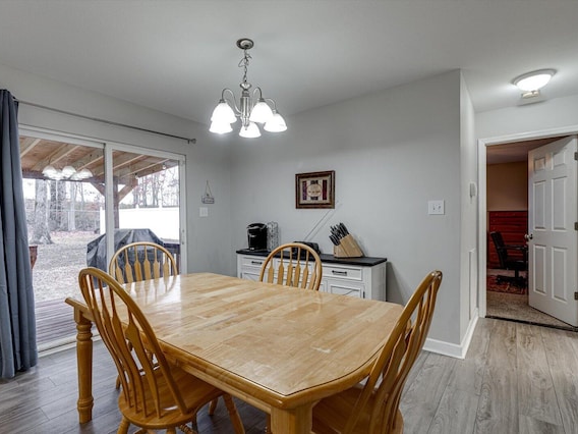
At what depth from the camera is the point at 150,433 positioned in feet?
3.93

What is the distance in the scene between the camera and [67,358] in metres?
2.57

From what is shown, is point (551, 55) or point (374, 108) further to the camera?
point (374, 108)

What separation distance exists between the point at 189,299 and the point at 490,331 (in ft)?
10.1

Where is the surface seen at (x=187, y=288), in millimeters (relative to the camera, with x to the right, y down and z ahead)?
(-610, 430, 1873)

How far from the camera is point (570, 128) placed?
10.3 ft

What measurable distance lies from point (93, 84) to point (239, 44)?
1.51 metres

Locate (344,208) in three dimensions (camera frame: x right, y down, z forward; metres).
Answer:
(0.57, -0.09, 3.29)

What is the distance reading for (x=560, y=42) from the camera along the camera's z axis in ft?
7.18

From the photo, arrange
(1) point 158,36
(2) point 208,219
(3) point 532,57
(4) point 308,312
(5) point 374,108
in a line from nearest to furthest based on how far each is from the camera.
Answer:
(4) point 308,312 < (1) point 158,36 < (3) point 532,57 < (5) point 374,108 < (2) point 208,219

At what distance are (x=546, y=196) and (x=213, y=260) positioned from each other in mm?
3978

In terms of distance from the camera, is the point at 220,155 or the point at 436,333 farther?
the point at 220,155

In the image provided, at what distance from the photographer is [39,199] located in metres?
2.66

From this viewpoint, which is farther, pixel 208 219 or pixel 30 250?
pixel 208 219

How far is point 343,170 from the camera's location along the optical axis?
3.29 meters

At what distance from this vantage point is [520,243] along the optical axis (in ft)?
21.6

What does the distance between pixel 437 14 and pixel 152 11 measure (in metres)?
1.65

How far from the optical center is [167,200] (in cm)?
365

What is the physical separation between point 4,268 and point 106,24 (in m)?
1.84

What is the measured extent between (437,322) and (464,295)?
1.09ft

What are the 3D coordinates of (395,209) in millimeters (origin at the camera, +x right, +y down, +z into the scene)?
(983, -72, 2967)

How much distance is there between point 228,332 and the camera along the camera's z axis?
45.9 inches

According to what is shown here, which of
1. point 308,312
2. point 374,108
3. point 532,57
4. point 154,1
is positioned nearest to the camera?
point 308,312
